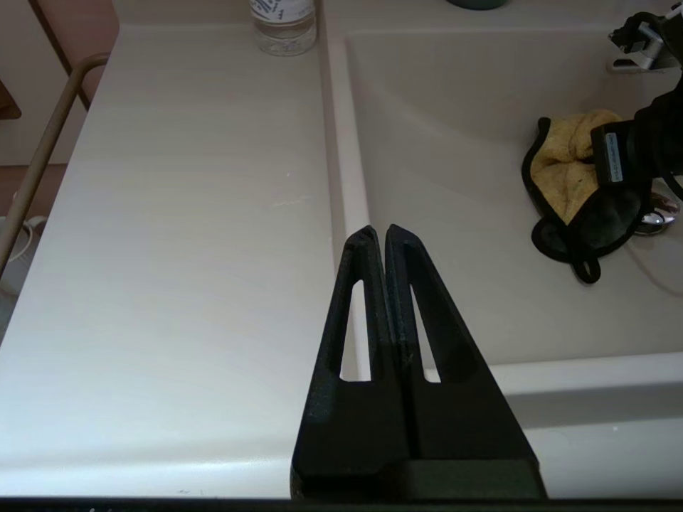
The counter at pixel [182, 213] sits 351 millimeters from the camera.
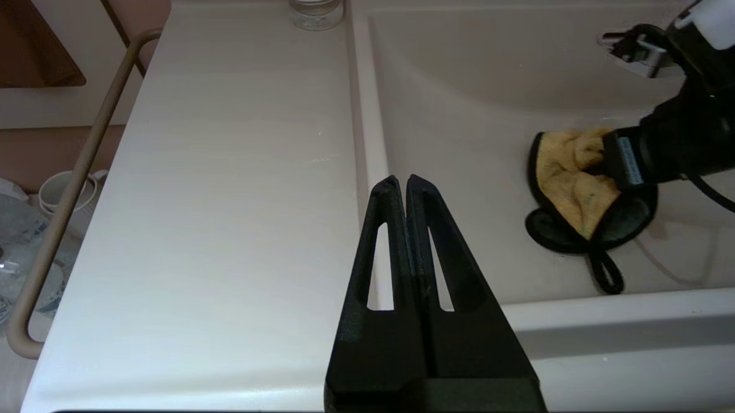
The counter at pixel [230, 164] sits 351 millimeters from the camera.
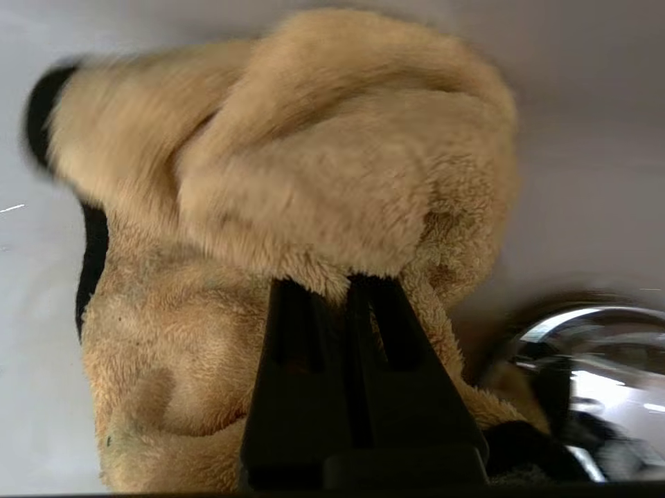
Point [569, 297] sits 128 millimeters from the camera.
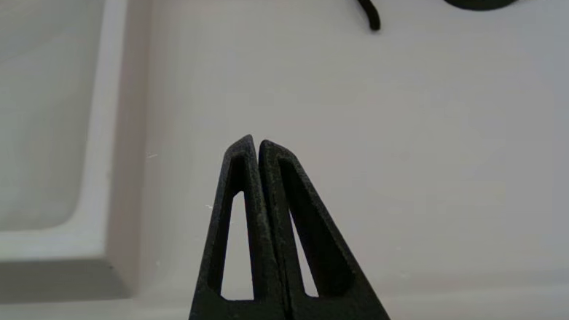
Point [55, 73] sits 321 millimeters from the camera.
